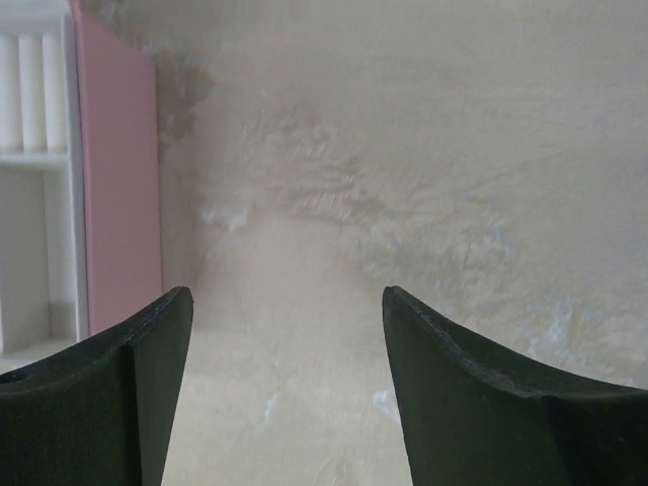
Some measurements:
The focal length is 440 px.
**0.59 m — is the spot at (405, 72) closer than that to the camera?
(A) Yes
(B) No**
(A) Yes

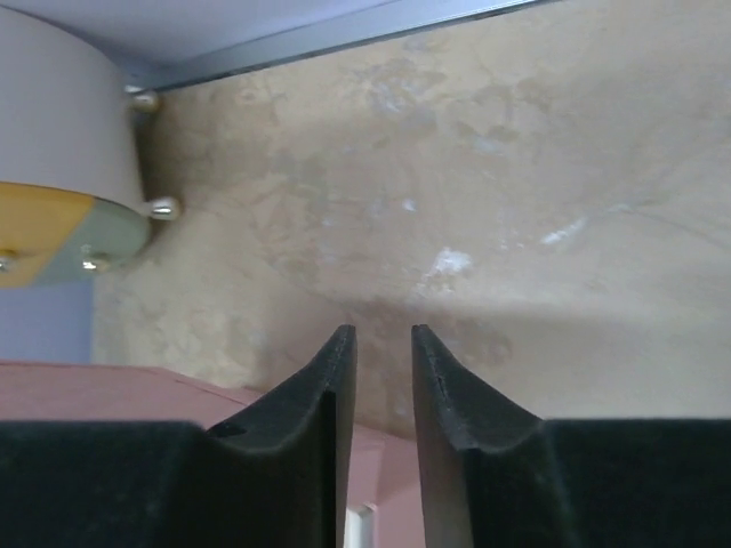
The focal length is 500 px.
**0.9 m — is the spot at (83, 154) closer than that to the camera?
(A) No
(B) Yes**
(B) Yes

